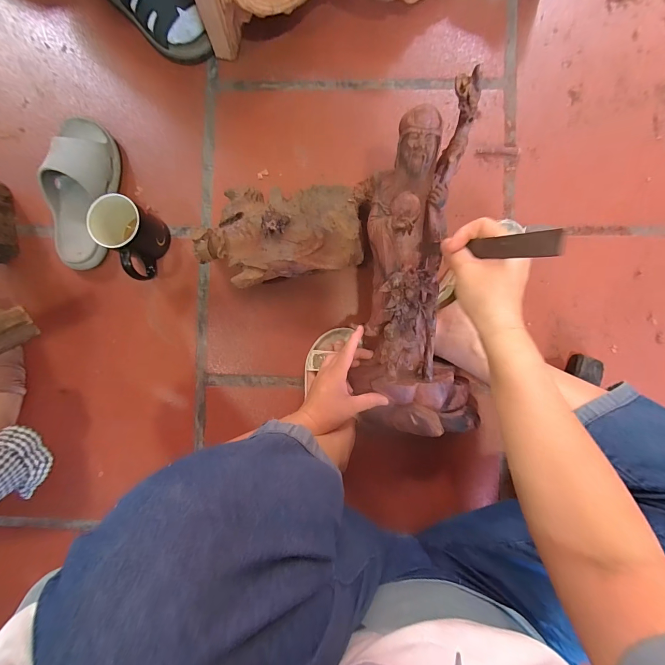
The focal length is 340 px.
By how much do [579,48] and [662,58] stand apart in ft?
0.424

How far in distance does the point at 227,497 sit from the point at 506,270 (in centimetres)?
28.7

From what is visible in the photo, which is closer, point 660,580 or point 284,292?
point 660,580

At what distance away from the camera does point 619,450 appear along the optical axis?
1.248ft

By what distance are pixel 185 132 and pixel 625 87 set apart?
766 millimetres

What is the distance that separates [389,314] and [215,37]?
20.39 inches

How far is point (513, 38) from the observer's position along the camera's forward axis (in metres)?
0.559

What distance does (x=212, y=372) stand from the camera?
1.907 feet

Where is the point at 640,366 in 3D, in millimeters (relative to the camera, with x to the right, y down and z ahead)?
(492, 53, 553)

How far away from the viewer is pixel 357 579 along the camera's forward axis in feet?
0.855

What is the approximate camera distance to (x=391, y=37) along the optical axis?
564 mm

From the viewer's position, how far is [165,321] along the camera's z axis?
0.585 metres

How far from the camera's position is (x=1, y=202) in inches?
22.03

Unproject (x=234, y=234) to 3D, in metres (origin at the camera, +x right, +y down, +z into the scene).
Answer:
(-0.149, -0.148, 0.501)

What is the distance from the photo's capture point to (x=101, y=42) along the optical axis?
1.898ft

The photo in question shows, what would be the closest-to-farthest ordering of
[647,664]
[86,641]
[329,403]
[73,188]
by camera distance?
1. [86,641]
2. [647,664]
3. [329,403]
4. [73,188]

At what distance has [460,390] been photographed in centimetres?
47.5

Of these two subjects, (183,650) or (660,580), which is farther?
(660,580)

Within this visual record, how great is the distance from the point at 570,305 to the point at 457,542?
412 mm

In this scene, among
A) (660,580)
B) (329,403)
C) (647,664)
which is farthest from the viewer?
(329,403)

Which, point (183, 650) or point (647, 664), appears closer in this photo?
point (183, 650)

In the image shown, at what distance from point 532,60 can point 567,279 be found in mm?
371

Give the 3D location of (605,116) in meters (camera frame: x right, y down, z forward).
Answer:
(0.444, -0.353, 0.552)
